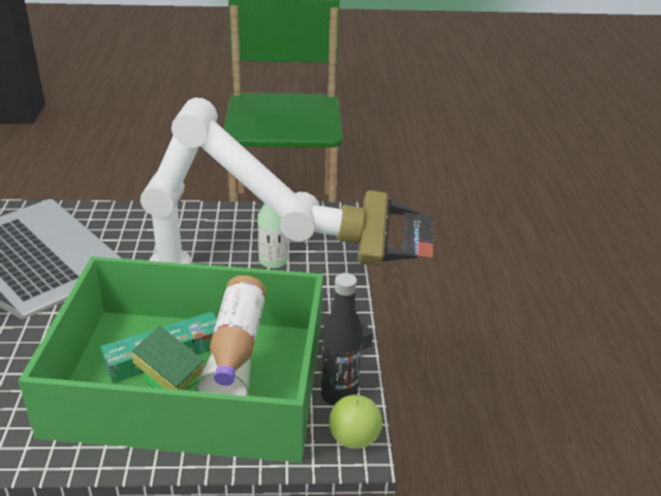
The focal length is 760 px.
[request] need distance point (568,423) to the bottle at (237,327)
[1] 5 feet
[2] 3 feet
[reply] [1] 5 feet
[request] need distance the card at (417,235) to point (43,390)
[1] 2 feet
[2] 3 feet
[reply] [1] 2 feet
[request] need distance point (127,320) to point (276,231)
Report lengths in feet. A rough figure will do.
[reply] 1 foot
